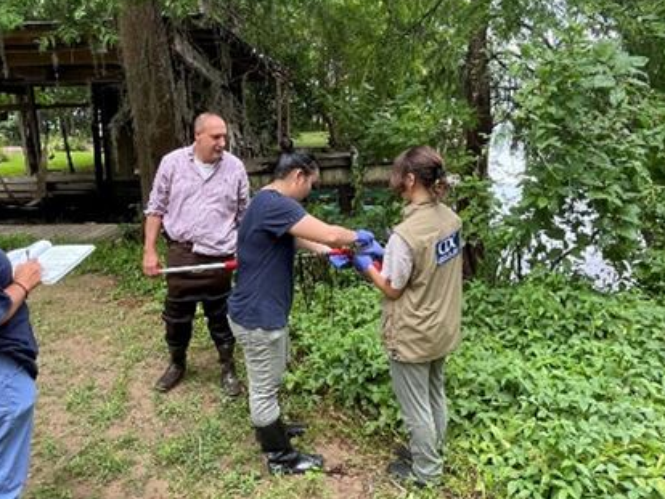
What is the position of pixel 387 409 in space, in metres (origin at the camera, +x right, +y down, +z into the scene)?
(0.28, 0.81, 3.04)

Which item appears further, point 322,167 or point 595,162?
point 322,167

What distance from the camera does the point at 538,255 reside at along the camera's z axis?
14.4 ft

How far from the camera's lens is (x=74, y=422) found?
10.7ft

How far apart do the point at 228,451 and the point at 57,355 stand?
1945 millimetres

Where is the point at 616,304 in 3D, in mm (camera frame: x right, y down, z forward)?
(1811, 346, 3856)

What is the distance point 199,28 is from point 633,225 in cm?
507

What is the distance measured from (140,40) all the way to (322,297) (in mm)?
3023

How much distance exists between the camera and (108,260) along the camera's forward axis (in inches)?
252

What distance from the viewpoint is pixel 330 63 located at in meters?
9.14

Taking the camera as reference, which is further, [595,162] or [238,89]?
[238,89]

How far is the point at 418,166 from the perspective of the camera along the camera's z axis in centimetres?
232

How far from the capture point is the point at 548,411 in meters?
2.85

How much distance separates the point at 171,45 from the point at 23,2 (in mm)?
2476

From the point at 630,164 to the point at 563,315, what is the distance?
3.64ft

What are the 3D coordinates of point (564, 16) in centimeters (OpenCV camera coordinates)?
(175, -175, 444)

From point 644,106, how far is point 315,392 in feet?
9.92

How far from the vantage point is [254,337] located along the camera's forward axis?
259 centimetres

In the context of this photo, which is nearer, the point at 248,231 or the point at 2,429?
the point at 2,429

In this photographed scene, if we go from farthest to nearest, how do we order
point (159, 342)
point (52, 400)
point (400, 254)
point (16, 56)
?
point (16, 56), point (159, 342), point (52, 400), point (400, 254)

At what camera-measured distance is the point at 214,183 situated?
130 inches

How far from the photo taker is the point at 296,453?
2.79 metres

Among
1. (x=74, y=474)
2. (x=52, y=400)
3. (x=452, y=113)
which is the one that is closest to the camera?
(x=74, y=474)
